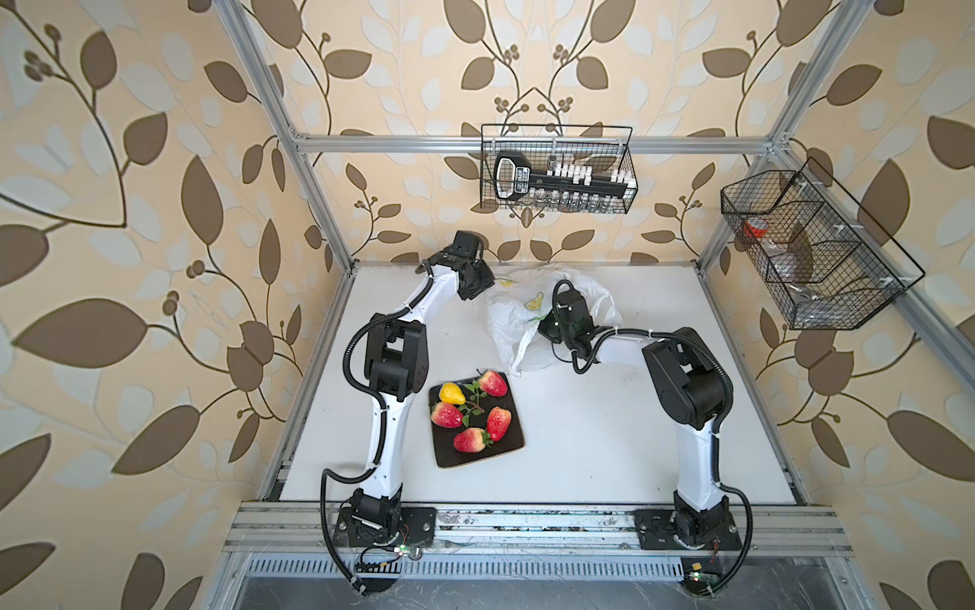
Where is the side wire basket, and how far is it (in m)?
(826, 266), 0.743 m
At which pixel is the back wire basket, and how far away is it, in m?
(528, 176), 0.853 m
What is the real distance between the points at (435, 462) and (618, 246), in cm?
83.8
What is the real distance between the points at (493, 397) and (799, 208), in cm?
81.0
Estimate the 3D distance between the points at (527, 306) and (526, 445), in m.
0.33
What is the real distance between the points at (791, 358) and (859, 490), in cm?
28.9
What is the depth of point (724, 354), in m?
1.02
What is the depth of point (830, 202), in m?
0.77
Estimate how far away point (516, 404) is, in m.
0.92
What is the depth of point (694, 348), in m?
0.58
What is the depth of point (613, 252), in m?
1.23
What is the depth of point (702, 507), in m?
0.63
